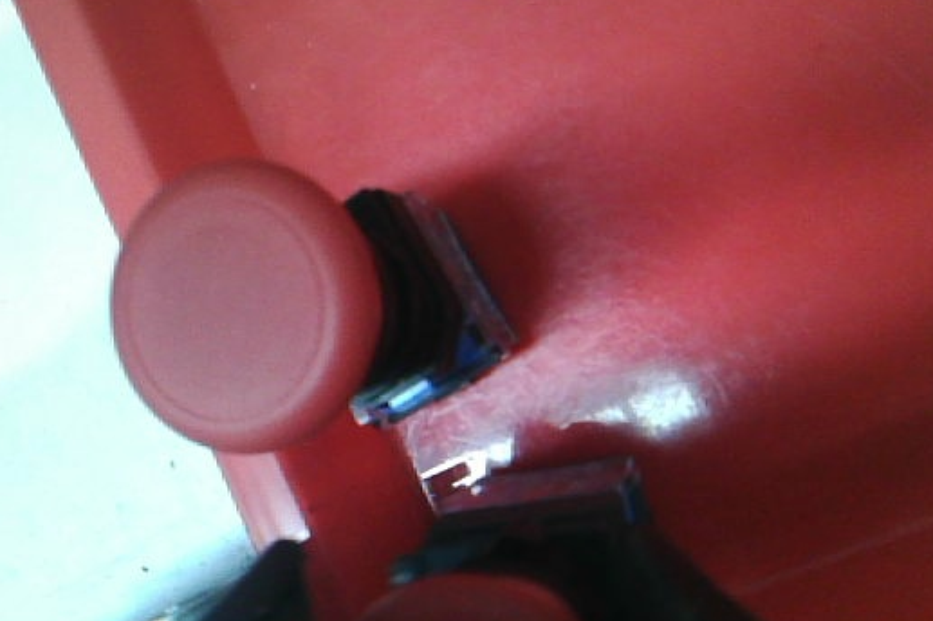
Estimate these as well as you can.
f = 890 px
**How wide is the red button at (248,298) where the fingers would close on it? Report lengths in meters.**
roughly 0.037 m

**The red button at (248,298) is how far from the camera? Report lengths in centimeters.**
roughly 11.4 cm

